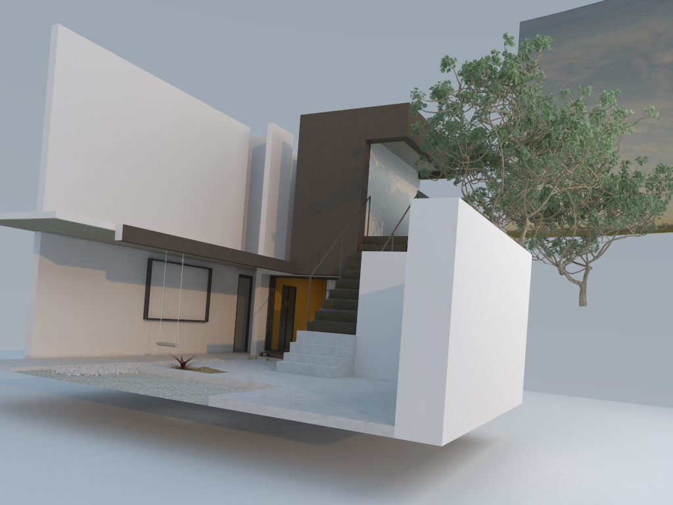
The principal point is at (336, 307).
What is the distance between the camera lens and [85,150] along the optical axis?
35.0ft

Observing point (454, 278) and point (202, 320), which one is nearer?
point (454, 278)

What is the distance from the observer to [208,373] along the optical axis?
932cm

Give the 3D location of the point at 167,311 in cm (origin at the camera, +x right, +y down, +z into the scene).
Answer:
(-369, 9, 1272)

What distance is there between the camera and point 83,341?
35.6ft

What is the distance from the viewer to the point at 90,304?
10.9m

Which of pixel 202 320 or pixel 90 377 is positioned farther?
pixel 202 320

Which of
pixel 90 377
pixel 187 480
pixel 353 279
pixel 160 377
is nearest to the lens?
pixel 187 480

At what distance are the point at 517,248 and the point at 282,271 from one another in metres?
6.25

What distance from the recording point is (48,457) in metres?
6.40

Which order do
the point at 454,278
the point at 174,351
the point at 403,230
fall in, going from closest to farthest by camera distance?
the point at 454,278 < the point at 174,351 < the point at 403,230

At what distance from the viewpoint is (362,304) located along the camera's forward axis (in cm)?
1036

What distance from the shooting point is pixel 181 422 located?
29.2 feet

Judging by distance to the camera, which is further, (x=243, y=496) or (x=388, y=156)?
(x=388, y=156)

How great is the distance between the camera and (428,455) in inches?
311

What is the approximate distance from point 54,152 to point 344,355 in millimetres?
6152

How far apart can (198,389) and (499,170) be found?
7.71 metres

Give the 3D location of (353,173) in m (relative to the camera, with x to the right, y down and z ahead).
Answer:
(0.38, -2.98, 12.98)

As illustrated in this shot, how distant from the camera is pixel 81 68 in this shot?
10494 millimetres

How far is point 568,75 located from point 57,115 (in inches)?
762

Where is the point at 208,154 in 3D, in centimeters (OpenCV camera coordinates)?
(-300, -358, 1363)

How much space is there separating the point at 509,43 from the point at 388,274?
4.08 metres

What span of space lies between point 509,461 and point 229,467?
382 centimetres
